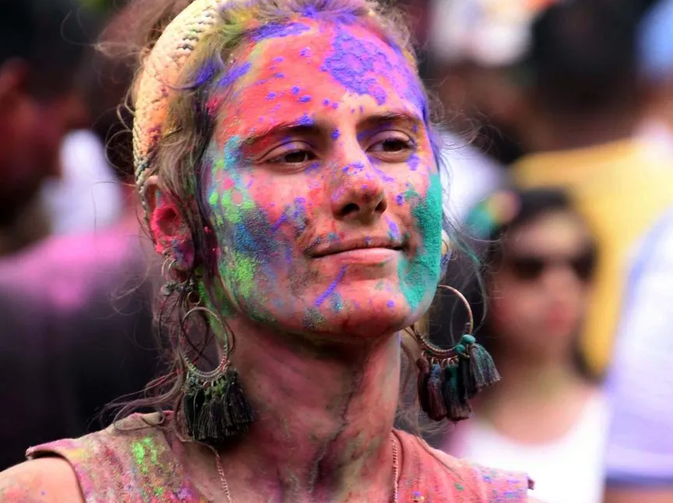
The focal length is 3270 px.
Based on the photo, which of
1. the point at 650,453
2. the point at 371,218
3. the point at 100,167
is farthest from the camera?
the point at 100,167

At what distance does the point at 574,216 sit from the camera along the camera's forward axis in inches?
488

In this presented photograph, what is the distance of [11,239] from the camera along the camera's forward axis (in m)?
12.9

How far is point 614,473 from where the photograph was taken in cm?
927

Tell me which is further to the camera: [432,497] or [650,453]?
[650,453]

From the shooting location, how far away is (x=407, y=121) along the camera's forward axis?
6212 millimetres

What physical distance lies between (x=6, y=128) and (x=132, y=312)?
176cm

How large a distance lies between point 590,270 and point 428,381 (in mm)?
6032

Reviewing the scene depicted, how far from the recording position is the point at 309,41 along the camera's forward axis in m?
6.24

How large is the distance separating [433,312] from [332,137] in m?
1.44

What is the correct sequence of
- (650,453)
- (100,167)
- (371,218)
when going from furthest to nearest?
(100,167) → (650,453) → (371,218)

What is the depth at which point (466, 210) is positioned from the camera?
1065 cm

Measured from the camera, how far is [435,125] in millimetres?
6892

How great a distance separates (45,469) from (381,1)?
147 centimetres

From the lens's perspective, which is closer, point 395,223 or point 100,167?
point 395,223

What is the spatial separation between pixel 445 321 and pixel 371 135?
2.76 metres

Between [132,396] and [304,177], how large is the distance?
308 cm

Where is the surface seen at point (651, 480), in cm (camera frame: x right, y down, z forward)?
(88, 64, 910)

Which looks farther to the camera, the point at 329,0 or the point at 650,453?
the point at 650,453

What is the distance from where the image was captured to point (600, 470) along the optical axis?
11.7 metres

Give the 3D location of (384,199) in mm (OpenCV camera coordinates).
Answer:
(86, -94, 5903)

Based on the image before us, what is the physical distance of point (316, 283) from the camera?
229 inches

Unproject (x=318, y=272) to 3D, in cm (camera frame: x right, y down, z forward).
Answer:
(-3, 4, 582)
